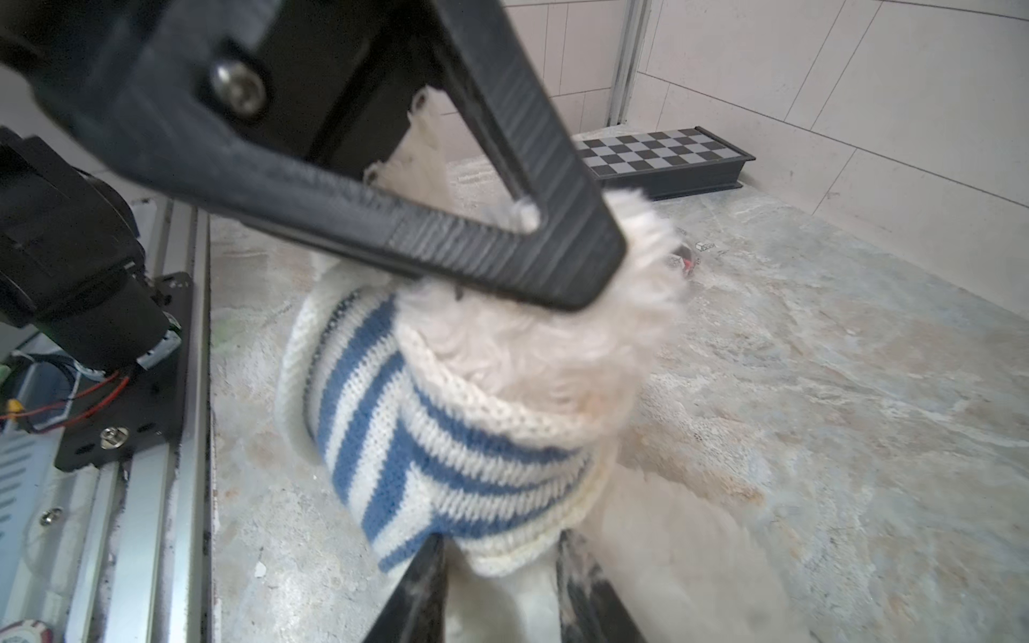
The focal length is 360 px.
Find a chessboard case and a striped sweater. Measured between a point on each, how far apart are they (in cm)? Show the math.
Chessboard case: pixel (677, 162), depth ≈ 49.3 cm
Striped sweater: pixel (441, 458), depth ≈ 7.1 cm
Offset in the image plane ≈ 36.3 cm
Depth offset = 49.3 − 7.1 = 42.2 cm
Straight-line distance = √(offset in the image plane² + depth offset²) = √(36.3² + 42.2²) = 55.7 cm
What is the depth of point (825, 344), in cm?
33.2
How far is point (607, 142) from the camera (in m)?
0.535
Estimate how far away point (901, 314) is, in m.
0.358
